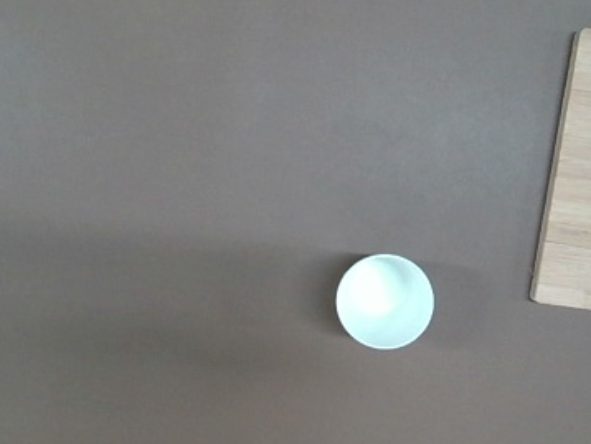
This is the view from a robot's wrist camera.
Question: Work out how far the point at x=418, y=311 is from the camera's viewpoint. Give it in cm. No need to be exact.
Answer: Around 52 centimetres.

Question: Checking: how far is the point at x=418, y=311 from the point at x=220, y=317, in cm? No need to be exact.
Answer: The distance is about 19 centimetres.

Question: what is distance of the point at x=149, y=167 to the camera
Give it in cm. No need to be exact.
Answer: Its depth is about 59 centimetres.

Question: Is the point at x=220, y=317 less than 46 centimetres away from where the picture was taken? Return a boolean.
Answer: false

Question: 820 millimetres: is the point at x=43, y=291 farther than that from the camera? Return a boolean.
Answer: false

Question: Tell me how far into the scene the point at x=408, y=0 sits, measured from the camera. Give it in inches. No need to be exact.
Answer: Estimated at 22 inches.

